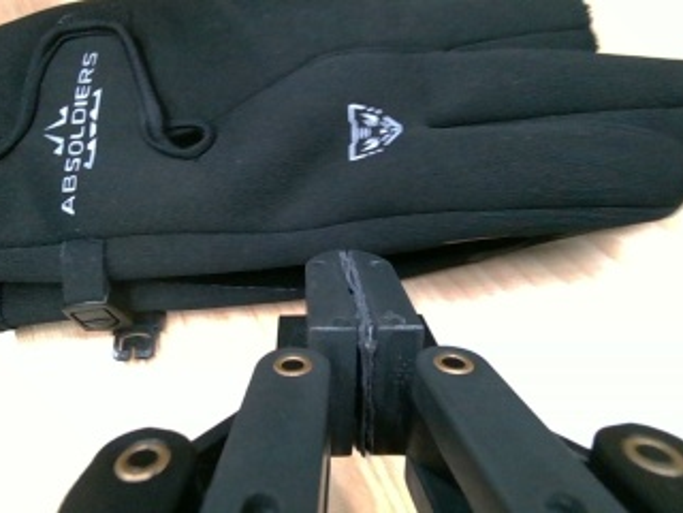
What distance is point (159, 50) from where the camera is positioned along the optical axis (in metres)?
0.17

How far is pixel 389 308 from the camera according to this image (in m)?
0.08

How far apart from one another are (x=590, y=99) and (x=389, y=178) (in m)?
0.07

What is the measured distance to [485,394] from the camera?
0.208 feet

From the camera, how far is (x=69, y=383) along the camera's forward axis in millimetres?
124

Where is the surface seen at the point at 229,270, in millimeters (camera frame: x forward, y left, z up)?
(122, 30, -4)

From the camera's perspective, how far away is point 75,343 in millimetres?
130

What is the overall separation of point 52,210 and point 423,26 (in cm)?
14.0

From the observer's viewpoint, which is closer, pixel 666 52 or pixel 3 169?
pixel 3 169

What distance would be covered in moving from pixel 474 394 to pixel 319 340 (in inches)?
1.00

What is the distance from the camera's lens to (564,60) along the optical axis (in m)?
0.15

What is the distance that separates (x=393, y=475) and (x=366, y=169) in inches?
3.13

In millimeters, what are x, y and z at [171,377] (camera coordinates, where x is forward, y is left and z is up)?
(125, 47, -33)

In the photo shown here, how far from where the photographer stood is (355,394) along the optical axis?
0.255ft

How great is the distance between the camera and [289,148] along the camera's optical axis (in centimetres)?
13.4

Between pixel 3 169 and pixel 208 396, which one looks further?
pixel 3 169

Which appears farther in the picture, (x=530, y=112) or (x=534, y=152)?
(x=530, y=112)

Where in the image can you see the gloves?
(280, 137)
